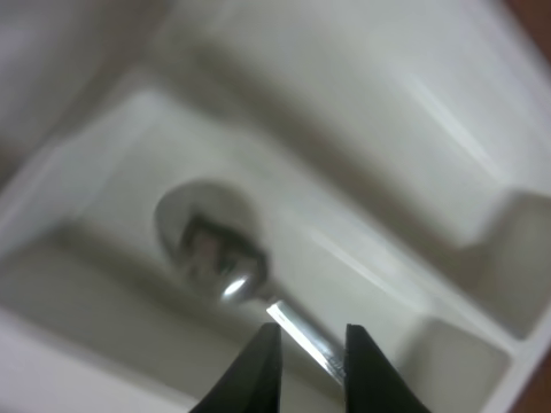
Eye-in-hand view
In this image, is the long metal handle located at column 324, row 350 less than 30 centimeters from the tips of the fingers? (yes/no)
yes
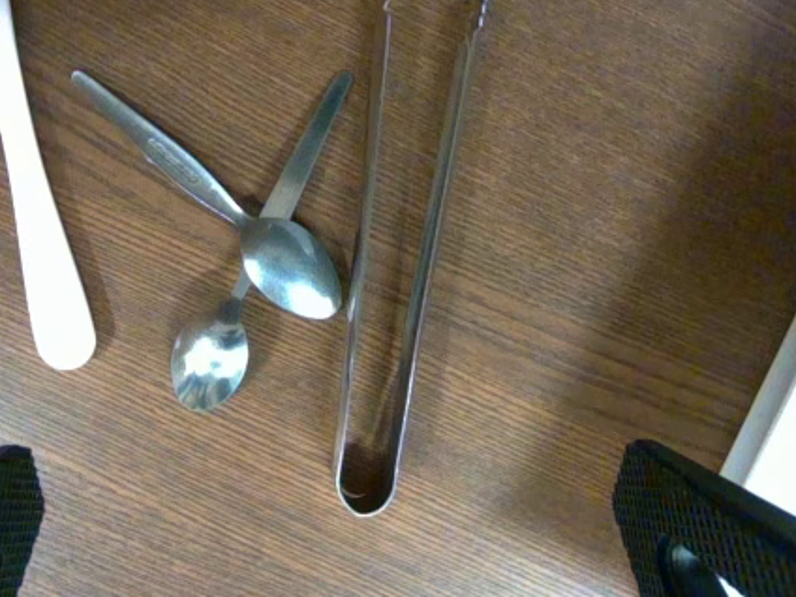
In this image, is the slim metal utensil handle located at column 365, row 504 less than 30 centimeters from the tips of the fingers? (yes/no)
yes
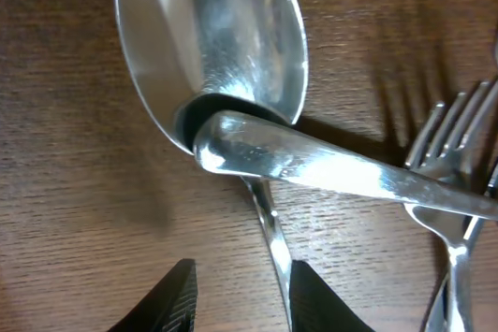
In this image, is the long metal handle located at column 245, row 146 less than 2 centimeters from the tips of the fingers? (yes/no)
no
